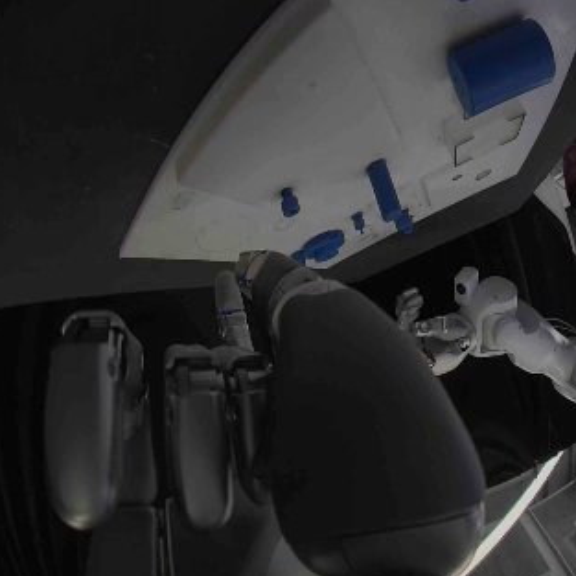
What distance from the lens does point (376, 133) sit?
14.6 cm

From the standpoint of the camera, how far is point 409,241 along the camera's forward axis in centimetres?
54.7

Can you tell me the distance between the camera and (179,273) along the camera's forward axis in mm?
285

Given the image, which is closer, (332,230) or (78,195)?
(78,195)

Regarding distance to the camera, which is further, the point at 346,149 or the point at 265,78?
the point at 346,149

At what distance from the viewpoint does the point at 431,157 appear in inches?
8.41

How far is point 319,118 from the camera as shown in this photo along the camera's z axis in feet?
0.398

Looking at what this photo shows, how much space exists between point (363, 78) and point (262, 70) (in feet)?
0.164

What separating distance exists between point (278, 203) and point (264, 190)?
25 mm

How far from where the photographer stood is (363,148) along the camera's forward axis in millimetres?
156

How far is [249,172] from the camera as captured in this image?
0.469 ft

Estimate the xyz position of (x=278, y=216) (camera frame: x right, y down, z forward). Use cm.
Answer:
(-0.9, -5.5, 23.7)

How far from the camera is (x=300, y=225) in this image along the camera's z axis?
272mm

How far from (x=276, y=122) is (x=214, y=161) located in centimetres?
3.6

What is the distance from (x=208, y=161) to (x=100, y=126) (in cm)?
6.0

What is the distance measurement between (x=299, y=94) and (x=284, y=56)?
0.020 m

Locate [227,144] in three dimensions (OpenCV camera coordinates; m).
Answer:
(-0.030, -0.058, 0.117)

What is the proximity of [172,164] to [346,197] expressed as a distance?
0.155 m

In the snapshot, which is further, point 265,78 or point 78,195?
point 78,195

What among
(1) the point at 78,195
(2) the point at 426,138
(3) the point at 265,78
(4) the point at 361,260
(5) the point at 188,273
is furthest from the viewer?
(4) the point at 361,260

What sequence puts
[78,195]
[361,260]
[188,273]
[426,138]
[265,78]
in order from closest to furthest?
[265,78] → [78,195] → [426,138] → [188,273] → [361,260]

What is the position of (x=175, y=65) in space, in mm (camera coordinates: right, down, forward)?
(-50, -82, 91)

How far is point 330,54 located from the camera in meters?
0.089
